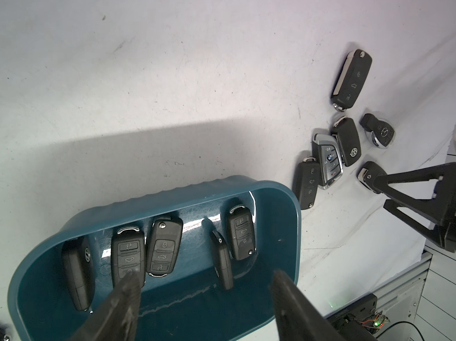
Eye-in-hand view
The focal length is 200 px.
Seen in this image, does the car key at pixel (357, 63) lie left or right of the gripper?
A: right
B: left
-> A
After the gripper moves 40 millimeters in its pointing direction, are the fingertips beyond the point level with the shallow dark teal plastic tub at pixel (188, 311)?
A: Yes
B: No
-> B
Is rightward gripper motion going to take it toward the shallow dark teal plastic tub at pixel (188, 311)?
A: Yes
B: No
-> B
